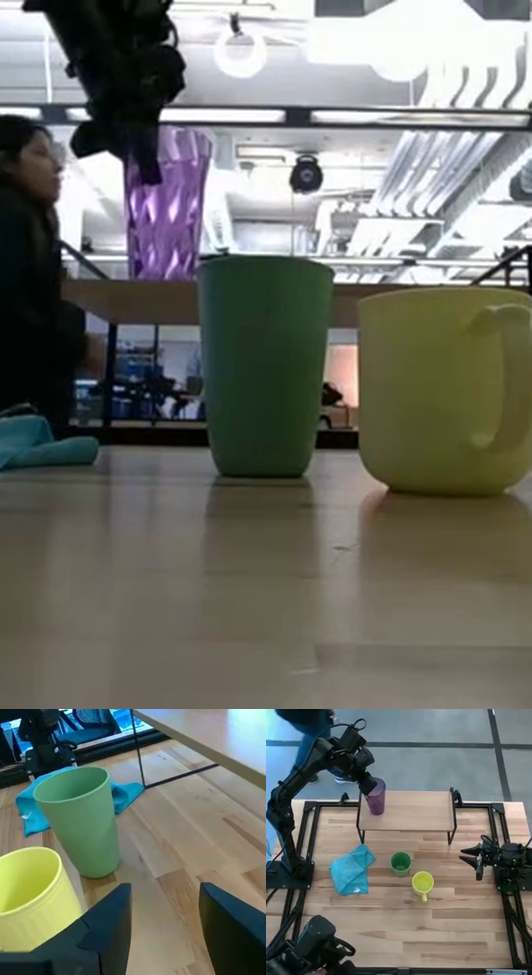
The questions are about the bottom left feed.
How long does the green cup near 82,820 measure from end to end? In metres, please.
0.136

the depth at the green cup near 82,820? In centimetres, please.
29.5

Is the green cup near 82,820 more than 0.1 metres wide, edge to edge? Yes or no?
no

